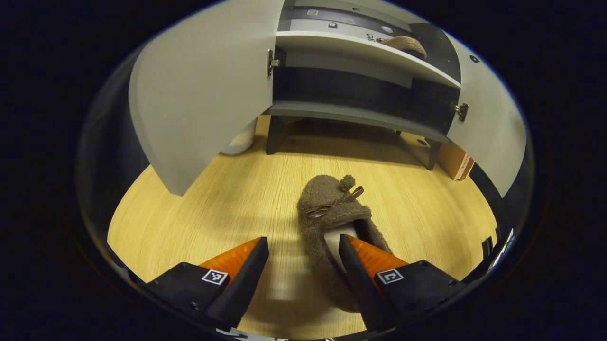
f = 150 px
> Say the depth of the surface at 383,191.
27.6 centimeters.
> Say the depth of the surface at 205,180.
28.1 centimeters.
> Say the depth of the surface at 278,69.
25.8 centimeters.
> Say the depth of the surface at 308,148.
38.7 centimeters.
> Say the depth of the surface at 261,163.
33.3 centimeters.
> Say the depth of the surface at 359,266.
8.5 centimeters.
